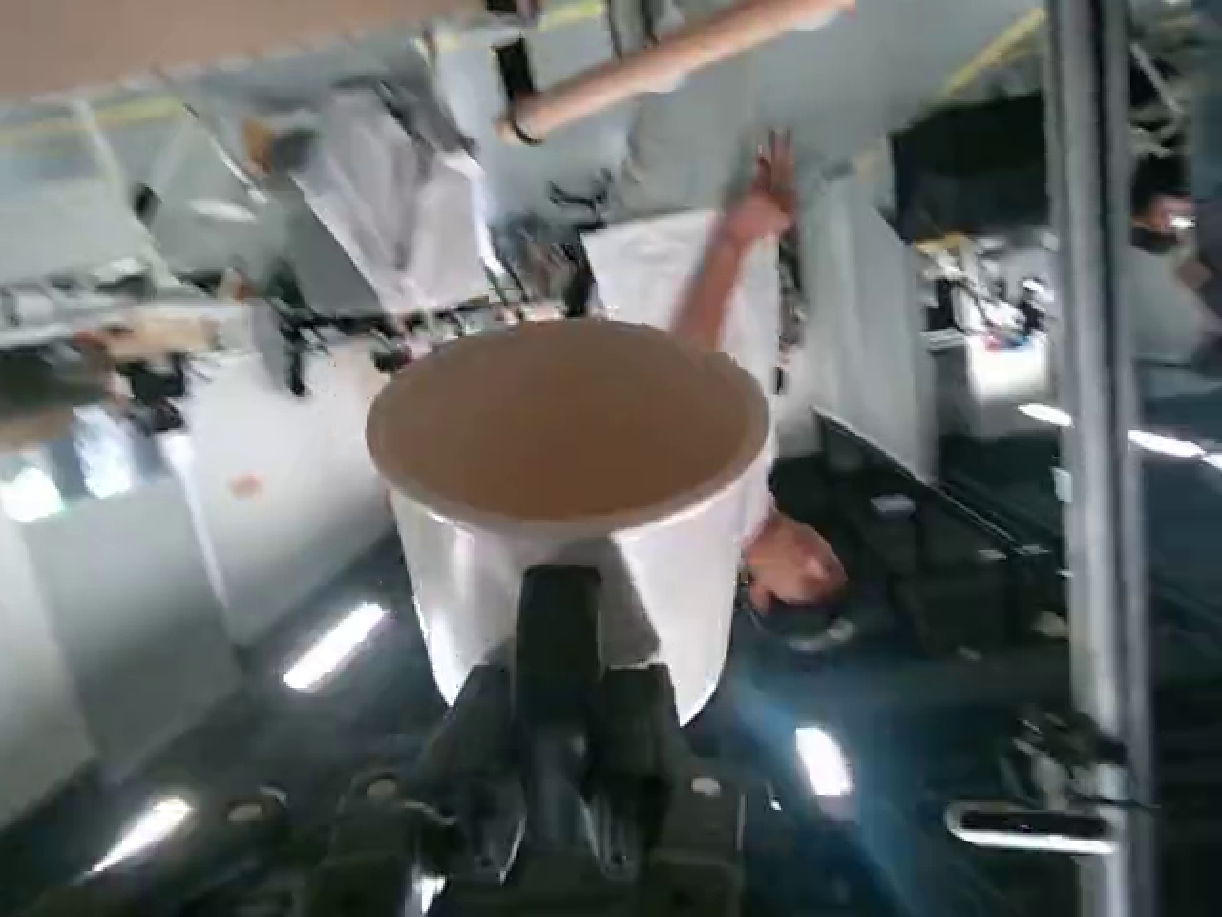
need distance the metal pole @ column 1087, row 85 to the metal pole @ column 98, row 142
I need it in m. It comes to 2.390 m.
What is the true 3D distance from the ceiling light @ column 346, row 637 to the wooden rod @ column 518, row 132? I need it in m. About 5.302 m, straight-line.
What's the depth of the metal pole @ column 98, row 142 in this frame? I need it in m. About 2.022 m from the camera.
